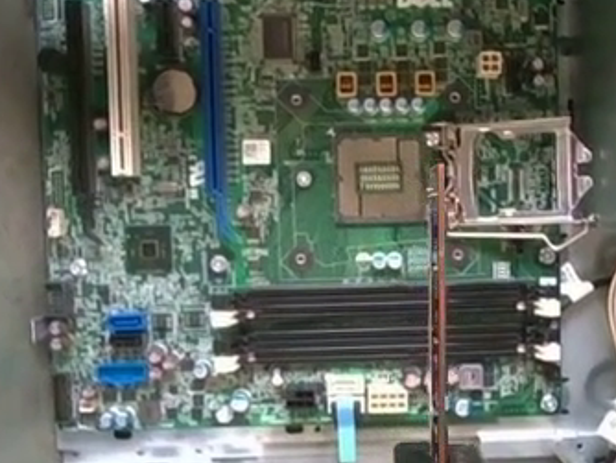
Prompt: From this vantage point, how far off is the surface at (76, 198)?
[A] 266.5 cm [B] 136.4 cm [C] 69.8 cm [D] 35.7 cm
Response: [D] 35.7 cm

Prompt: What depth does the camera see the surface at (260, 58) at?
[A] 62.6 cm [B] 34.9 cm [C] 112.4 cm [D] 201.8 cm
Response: [B] 34.9 cm

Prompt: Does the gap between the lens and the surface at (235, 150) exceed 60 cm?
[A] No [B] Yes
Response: [A] No

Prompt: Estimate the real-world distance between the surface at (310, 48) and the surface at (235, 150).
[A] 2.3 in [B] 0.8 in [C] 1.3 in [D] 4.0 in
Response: [A] 2.3 in

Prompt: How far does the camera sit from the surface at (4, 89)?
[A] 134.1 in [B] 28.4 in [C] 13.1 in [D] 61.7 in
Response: [C] 13.1 in

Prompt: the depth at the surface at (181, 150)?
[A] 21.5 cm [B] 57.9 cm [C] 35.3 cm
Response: [C] 35.3 cm

